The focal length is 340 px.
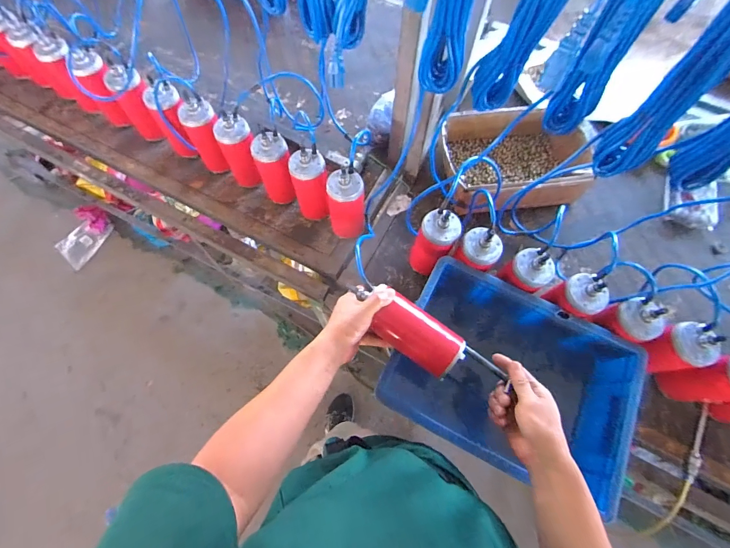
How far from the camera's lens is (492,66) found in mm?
496

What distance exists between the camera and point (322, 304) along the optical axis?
0.781 metres

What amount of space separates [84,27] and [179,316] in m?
1.050

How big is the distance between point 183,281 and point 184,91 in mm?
1032

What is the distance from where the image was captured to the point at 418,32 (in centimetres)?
58.4

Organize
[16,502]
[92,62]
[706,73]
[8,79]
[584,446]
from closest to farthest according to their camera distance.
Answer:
[706,73] < [584,446] < [92,62] < [8,79] < [16,502]

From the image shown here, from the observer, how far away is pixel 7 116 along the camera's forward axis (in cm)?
95.4

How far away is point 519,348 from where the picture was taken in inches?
30.74

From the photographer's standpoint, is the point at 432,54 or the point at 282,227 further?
the point at 282,227

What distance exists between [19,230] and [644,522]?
282.8 centimetres

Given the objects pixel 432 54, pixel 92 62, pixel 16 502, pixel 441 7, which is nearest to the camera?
pixel 441 7

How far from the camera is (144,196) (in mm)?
878

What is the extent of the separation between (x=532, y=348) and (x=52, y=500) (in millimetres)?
2083

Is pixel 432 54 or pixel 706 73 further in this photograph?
pixel 432 54

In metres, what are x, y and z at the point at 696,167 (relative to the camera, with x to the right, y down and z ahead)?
(0.472, -0.151, 0.483)

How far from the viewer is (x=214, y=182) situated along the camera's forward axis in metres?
0.882

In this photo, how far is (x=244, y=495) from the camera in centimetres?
38.8

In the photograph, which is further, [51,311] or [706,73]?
[51,311]

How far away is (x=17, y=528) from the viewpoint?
55.83 inches

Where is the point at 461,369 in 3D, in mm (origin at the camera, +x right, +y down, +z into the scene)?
(195, 193, 686)

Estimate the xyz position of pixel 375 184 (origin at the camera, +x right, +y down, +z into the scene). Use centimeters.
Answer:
(2.8, -23.8, 90.3)

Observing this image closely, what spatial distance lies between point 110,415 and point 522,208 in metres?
1.745

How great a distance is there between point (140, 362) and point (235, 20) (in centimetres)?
135.9
